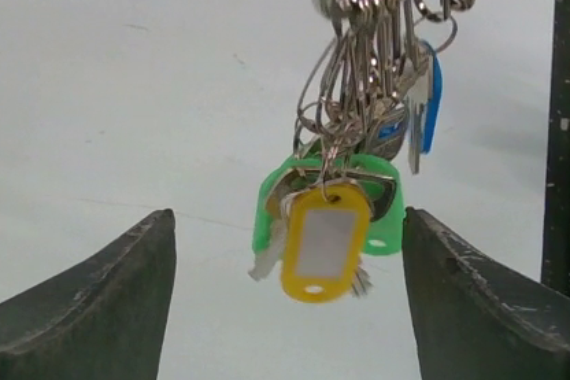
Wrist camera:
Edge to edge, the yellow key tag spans 2 centimetres.
